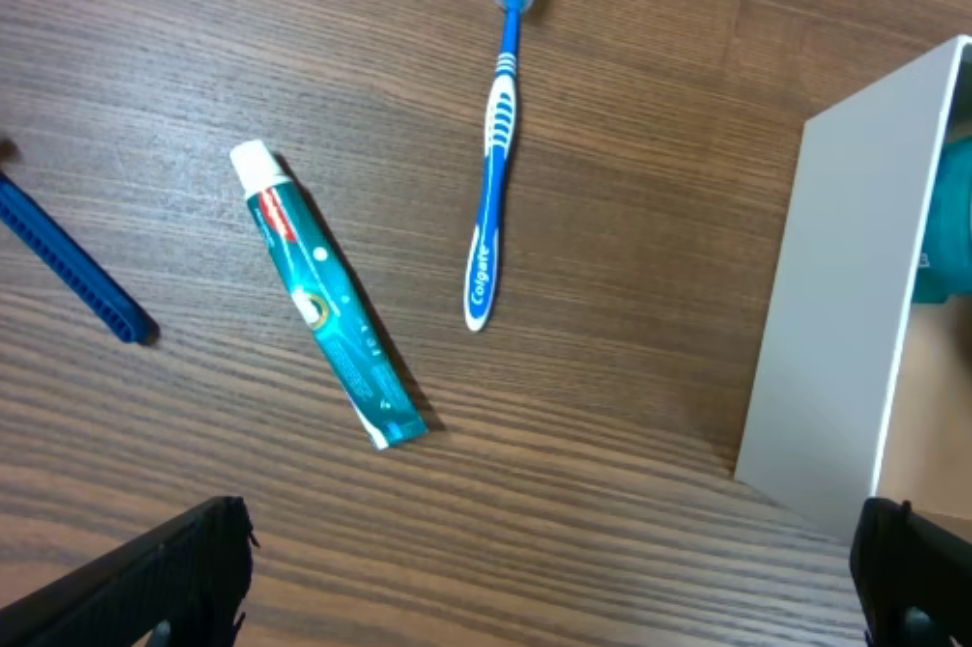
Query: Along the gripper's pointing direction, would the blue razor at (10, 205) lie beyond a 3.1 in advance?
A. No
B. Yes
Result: B
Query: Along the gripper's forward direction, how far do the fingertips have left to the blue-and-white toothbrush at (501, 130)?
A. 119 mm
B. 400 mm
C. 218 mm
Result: C
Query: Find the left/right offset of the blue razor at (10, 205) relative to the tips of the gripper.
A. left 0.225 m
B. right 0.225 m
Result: A
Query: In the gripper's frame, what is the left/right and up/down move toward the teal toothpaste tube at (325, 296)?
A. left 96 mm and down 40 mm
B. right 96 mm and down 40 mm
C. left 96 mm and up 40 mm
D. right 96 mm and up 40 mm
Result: A
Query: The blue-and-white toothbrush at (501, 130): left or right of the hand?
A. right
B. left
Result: B
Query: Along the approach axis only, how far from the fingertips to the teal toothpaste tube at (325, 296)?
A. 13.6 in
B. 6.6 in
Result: B
